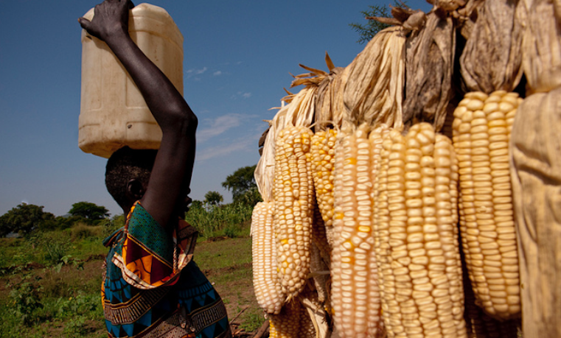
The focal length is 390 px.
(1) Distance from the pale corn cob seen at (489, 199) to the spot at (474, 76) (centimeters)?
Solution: 9.6cm.
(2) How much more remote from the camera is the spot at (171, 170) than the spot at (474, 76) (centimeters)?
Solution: 6.4cm.
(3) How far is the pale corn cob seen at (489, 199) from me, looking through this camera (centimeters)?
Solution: 28.0cm.
